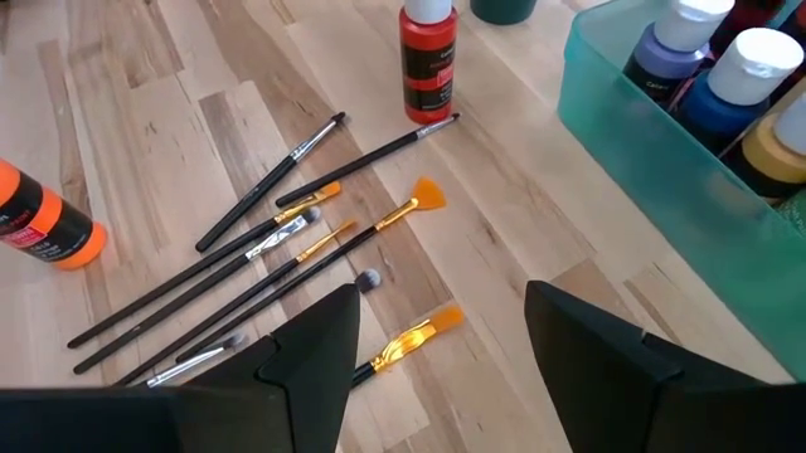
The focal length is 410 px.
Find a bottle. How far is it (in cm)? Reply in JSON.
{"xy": [418, 48], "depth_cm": 23.6}
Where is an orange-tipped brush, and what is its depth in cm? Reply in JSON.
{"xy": [448, 318], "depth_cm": 21.8}
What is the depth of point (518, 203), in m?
0.258
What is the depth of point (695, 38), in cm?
19.8
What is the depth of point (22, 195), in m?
0.201
